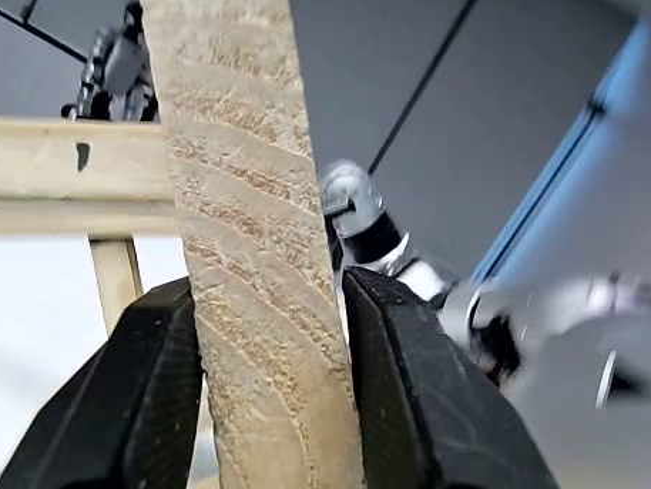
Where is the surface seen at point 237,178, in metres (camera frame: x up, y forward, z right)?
(0.013, 0.084, -0.018)

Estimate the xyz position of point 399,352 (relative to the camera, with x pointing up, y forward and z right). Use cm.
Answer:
(-1.6, 6.5, 1.1)

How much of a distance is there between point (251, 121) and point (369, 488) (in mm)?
69

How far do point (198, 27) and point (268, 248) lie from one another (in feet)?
0.157

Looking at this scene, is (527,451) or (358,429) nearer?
(527,451)

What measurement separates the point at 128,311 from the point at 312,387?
1.41 inches

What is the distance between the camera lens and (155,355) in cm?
6.3

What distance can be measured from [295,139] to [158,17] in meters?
0.039

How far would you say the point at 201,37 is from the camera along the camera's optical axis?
3.41 inches

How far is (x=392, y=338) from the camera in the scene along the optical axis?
6.7 cm

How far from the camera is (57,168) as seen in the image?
10.0 cm

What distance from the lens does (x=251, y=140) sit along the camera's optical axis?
8.5 cm

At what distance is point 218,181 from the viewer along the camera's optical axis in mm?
84

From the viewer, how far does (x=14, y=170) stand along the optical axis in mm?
100

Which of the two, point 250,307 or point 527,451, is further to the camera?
point 250,307

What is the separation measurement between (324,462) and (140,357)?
0.039 m

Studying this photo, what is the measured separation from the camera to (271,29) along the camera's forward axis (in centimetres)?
8.7

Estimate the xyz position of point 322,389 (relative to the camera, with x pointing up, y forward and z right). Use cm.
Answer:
(-2.7, 7.9, -0.1)

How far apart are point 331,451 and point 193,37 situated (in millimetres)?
85

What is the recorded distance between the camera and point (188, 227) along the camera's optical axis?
8.2cm
